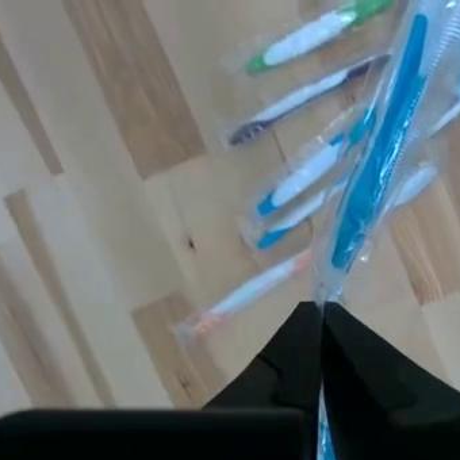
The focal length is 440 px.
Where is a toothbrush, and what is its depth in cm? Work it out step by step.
Pixel: (356, 69)
Edges: (229, 139), (379, 54)
Size in pixels = √((379 − 229)² + (139 − 54)²) = 172 px
True size ≈ 10.6 cm
Depth = focal length × true size / size in pixels = 440 × 10.6 / 172 = 27.1 cm
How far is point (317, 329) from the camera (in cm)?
8.8
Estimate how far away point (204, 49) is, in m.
0.273
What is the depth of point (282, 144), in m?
0.279
